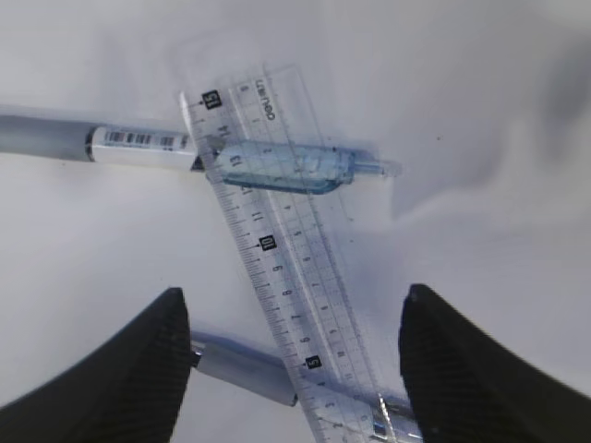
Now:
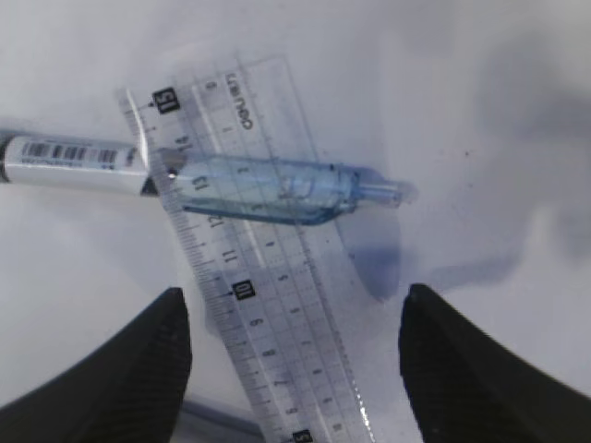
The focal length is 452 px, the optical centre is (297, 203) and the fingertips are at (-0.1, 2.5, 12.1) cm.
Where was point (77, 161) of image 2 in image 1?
[145, 144]
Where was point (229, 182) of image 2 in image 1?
[257, 160]
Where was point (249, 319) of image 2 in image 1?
[272, 266]
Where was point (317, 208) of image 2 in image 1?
[323, 179]
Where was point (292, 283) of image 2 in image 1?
[304, 237]
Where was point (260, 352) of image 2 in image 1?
[280, 292]
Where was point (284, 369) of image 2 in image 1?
[299, 306]
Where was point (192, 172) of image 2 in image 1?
[229, 152]
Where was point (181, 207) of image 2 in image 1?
[221, 179]
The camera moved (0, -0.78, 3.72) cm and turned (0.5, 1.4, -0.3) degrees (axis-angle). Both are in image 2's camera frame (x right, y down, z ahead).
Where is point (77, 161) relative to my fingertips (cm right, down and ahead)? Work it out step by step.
Match in image 1: (145, 144)
Lens distortion: small
With the camera's turn undone = (145, 144) rotated by (-0.5, -1.4, 0.3) degrees = (133, 147)
Parallax in x = 133 - 77 = 56 px
Pixels from centre = 133 - 297 = -164 px
Depth = (focal length * move right - pixels from centre * move ahead) / parallax = (452 * 0 - (-164) * 3.72) / 56 = (0 - (-610.08)) / 56 = 610.08 / 56 = 10.9 cm
Right of the camera = (x - centre x) * depth / focal length = (77 - 297) * 10.9 / 452 = -5.3 cm
Down from the camera = (y - centre y) * depth / focal length = (161 - 203) * 10.9 / 452 = -1.0 cm
From the fingertips = (right, down, depth) - fingertips = (-5.3, -1.0, 10.9) - (-0.1, 2.5, 12.1) = (-5.2, -3.5, -1.2) cm
Would closing now pinch that exact spot? no
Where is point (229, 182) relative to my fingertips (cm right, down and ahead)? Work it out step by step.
Match in image 1: (257, 160)
Lens distortion: small
With the camera's turn undone = (257, 160) rotated by (-0.5, -1.4, 0.3) degrees = (246, 164)
Parallax in y = 164 - 182 = -18 px
Pixels from centre = 164 - 203 = -39 px
Depth = (focal length * move down - pixels from centre * move ahead) / parallax = (452 * (-0.78) - (-39) * 3.72) / (-18) = (-352.56 - (-145.08)) / (-18) = -207.48 / (-18) = 11.5 cm
Right of the camera = (x - centre x) * depth / focal length = (229 - 297) * 11.5 / 452 = -1.7 cm
Down from the camera = (y - centre y) * depth / focal length = (182 - 203) * 11.5 / 452 = -0.5 cm
From the fingertips = (right, down, depth) - fingertips = (-1.7, -0.5, 11.5) - (-0.1, 2.5, 12.1) = (-1.6, -3.0, -0.6) cm
Would closing now pinch that exact spot? no
